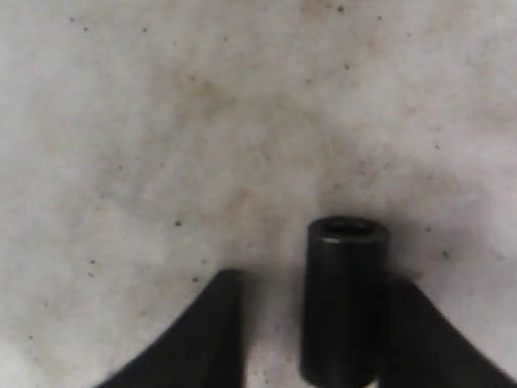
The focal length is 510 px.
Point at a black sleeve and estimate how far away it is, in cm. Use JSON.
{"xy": [344, 315], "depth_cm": 10.6}
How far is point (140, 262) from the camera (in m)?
0.120
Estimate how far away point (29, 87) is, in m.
0.112
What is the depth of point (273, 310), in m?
0.122
